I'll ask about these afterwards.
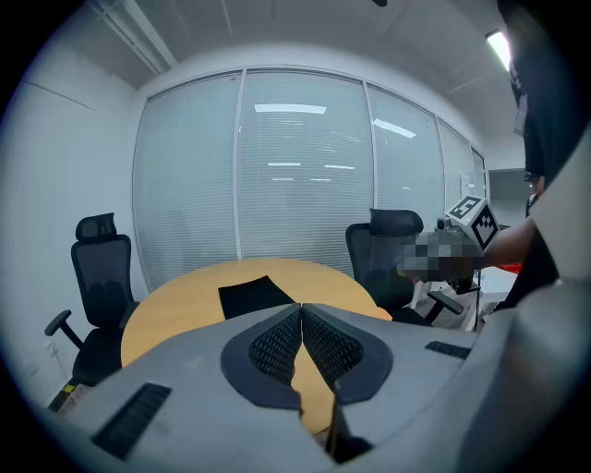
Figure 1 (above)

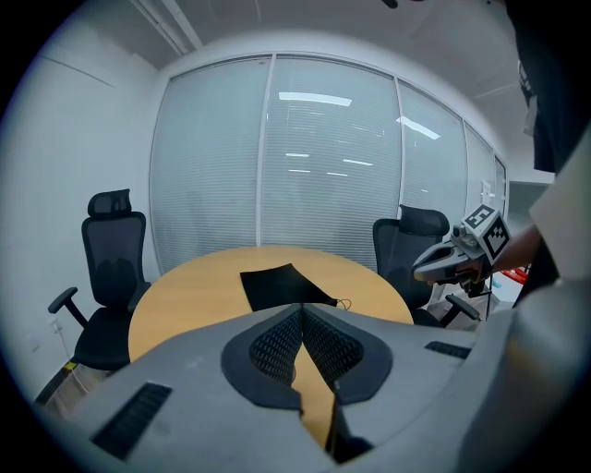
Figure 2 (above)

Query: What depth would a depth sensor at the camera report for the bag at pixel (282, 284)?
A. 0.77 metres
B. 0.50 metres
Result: B.
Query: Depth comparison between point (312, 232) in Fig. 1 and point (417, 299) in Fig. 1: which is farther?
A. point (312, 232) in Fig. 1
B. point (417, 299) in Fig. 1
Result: B.
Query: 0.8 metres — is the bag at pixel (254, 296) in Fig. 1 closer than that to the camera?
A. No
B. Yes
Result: B.
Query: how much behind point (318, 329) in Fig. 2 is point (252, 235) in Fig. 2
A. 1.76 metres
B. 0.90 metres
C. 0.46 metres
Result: B.
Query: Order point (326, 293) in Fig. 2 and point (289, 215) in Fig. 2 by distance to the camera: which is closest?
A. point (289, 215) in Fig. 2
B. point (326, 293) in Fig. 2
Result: B.
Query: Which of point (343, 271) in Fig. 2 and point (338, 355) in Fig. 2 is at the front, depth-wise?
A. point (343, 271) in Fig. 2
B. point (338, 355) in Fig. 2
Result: B.
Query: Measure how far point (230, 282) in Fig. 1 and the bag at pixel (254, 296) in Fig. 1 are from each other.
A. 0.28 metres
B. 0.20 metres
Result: B.
